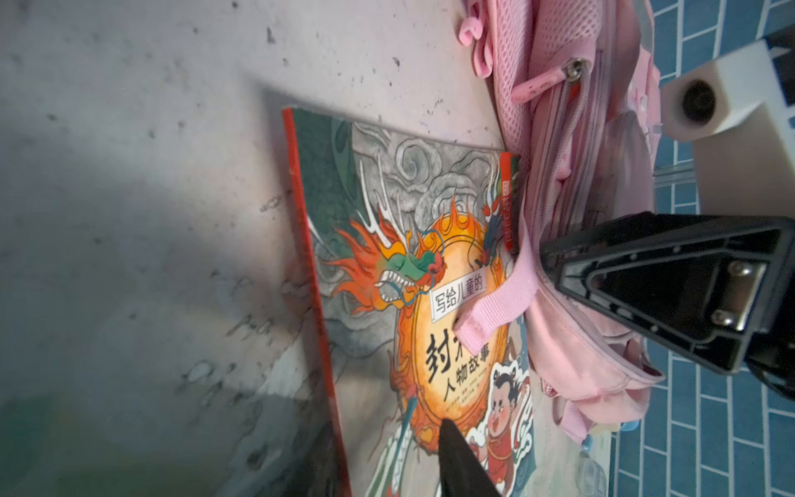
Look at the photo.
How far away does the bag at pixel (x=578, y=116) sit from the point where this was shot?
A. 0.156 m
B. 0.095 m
A. 0.156 m
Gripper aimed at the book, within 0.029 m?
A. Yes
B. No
B. No
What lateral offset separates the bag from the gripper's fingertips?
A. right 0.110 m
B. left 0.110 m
A. right 0.110 m
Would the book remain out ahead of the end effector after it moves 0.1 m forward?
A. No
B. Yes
A. No
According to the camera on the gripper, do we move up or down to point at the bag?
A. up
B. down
A. up
